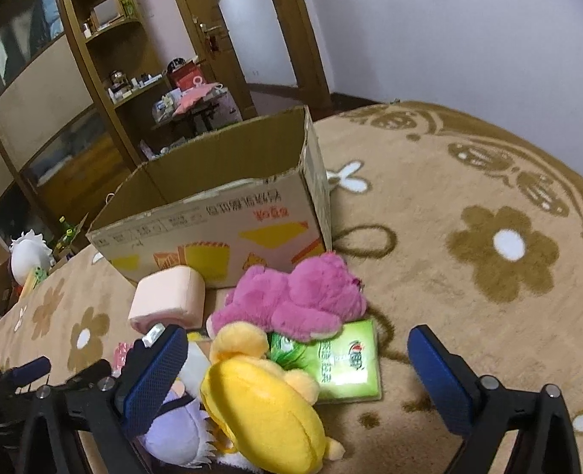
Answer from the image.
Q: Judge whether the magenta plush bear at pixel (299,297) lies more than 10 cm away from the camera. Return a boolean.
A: true
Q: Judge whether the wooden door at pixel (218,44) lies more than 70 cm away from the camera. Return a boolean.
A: true
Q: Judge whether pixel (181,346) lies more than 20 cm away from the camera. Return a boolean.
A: false
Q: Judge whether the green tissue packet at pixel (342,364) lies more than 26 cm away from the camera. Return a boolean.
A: false
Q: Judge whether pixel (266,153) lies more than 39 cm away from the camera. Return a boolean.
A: false
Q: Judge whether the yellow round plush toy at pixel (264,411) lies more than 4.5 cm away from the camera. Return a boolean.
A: true
